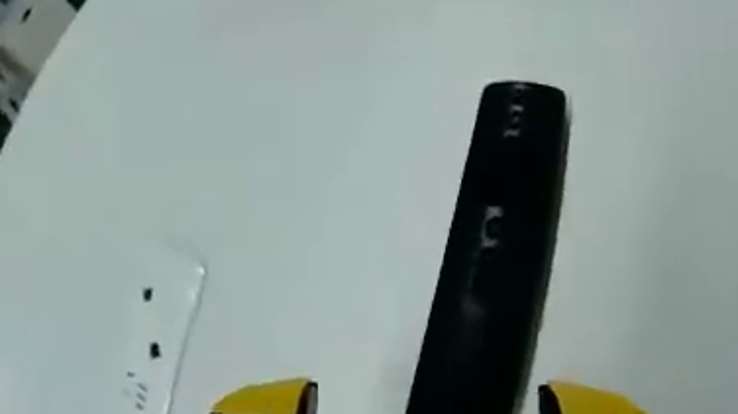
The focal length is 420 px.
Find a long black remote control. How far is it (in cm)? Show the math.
Pixel: (497, 259)
Edges: (445, 256), (546, 281)
Size in the image = √((546 - 445)² + (281 - 256)²) = 104 px
Actual size ≈ 3.9 cm
Distance = focal length · actual size / size in the image = 420 · 3.9 / 104 = 15.8 cm
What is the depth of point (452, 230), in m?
0.159
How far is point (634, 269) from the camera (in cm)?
14.3
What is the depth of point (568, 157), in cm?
16.7
